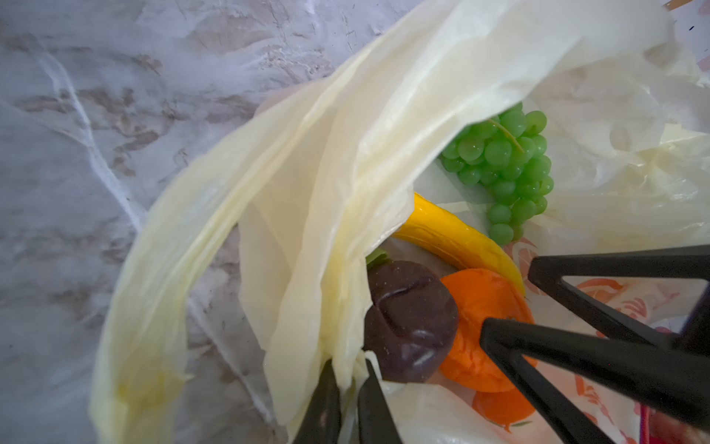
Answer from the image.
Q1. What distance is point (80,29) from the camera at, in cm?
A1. Around 13 centimeters

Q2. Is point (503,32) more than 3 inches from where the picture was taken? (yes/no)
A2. No

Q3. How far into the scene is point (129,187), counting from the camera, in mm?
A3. Around 121 millimeters

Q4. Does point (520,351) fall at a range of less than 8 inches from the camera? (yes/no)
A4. Yes

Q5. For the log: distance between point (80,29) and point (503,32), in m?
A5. Around 0.20 meters

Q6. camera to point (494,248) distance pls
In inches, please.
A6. Around 6 inches

